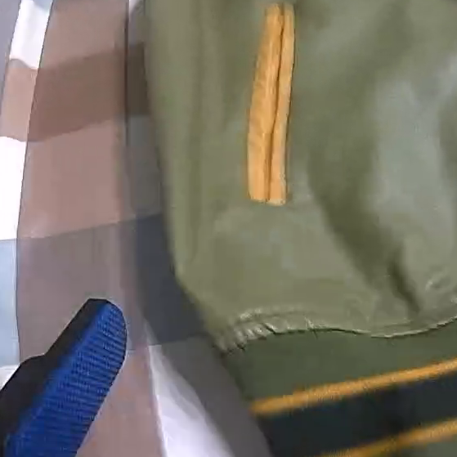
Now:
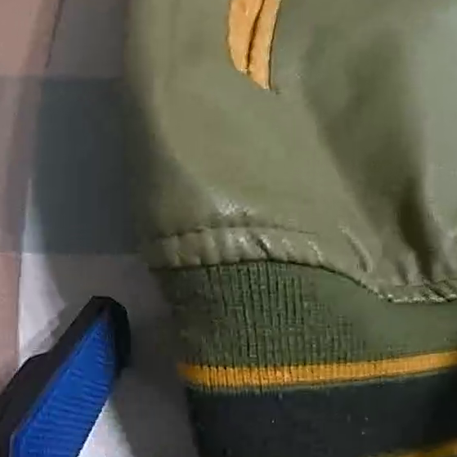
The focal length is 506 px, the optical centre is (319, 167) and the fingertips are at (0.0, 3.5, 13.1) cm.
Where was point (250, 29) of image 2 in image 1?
[267, 148]
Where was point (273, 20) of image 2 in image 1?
[284, 131]
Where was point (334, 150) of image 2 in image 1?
[338, 233]
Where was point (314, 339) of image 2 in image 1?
[327, 374]
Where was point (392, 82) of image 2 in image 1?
[382, 160]
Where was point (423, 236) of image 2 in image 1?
[407, 290]
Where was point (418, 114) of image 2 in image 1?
[404, 186]
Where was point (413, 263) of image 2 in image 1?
[404, 308]
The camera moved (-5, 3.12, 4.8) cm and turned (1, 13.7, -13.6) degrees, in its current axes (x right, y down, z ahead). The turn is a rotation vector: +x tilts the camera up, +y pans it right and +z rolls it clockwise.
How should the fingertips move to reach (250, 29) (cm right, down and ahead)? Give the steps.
Same point in image 1: (267, 148)
Lens distortion: small
Corrected for the turn = (267, 148) rotated by (-1, -13.7, 13.6) degrees = (146, 129)
Shift in x = 146 − 250 = -104 px
Pixels from centre = 146 − 319 = -173 px
Depth = (focal length × move right − pixels from centre × move ahead) / shift = (506 × (-5) − (-173) × 4.8) / (-104) = (-2530 − (-830.4)) / (-104) = -1699.6 / (-104) = 16.3 cm
Right of the camera ≈ -2.3 cm
Down from the camera ≈ -4.6 cm
From the fingertips = (right, down, depth) − fingertips = (-2.3, -4.6, 16.3) − (0.0, 3.5, 13.1) = (-2.3, -8.1, 3.2) cm
Between the fingers? no
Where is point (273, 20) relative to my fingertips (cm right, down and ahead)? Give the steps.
Same point in image 1: (284, 131)
Lens distortion: small
Corrected for the turn = (284, 131) rotated by (-1, -13.7, 13.6) degrees = (168, 116)
Shift in x = 168 − 273 = -105 px
Pixels from centre = 168 − 319 = -151 px
Depth = (focal length × move right − pixels from centre × move ahead) / shift = (506 × (-5) − (-151) × 4.8) / (-105) = (-2530 − (-724.8)) / (-105) = -1805.2 / (-105) = 17.2 cm
Right of the camera = (x − centre x) × depth / focal length = (273 − 319) × 17.2 / 506 = -1.6 cm
Down from the camera = (y − centre y) × depth / focal length = (20 − 167) × 17.2 / 506 = -5.0 cm
From the fingertips = (right, down, depth) − fingertips = (-1.6, -5.0, 17.2) − (0.0, 3.5, 13.1) = (-1.6, -8.5, 4.1) cm
Between the fingers? no
